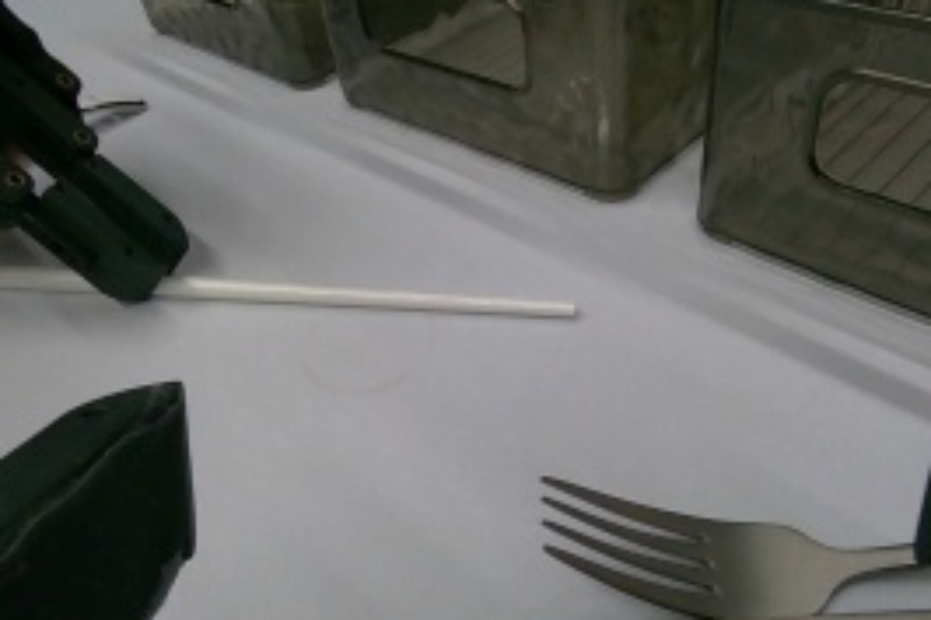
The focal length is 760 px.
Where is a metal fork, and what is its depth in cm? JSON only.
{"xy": [750, 569], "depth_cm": 15.7}
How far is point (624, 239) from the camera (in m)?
0.240
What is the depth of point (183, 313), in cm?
24.5
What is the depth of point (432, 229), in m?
0.257
